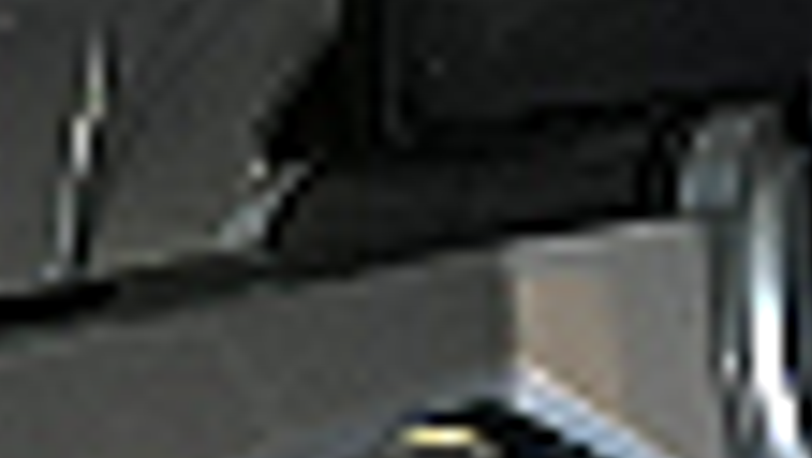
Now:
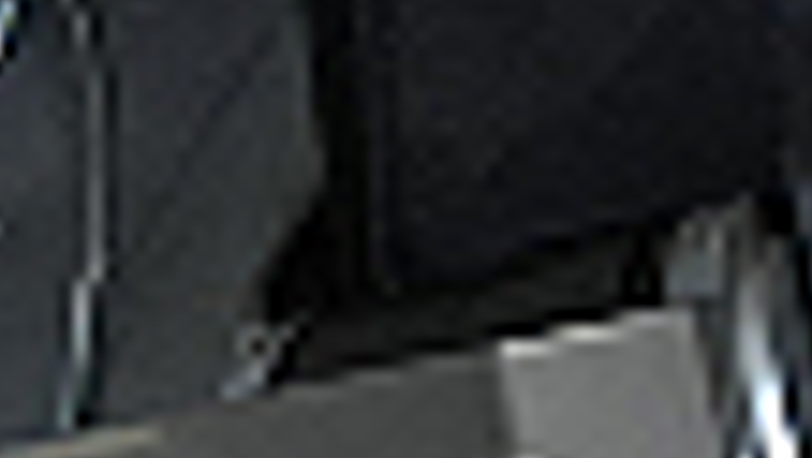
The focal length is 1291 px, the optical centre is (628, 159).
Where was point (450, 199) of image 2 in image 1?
[468, 53]
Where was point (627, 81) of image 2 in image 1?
out of view
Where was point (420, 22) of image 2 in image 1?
out of view
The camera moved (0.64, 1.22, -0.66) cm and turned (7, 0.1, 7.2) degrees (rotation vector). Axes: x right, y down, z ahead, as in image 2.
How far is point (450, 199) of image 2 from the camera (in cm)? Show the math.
Match in image 1: (468, 53)
Lens distortion: small
Corrected for the turn = (468, 53) rotated by (-7, -0.1, -7.2) degrees = (464, 232)
Disparity in y = 232 - 199 = 33 px
Pixels from centre = 232 - 159 = 73 px
Depth = (focal length × move down - pixels from centre × move ahead) / disparity = (1291 × 1.22 - 73 × (-0.66)) / 33 = (1575.02 - (-48.18)) / 33 = 1623.2 / 33 = 49.2 cm
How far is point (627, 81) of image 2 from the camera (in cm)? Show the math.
Match in image 1: out of view, so can't triangulate
Depth by eye ≈ 48.1 cm
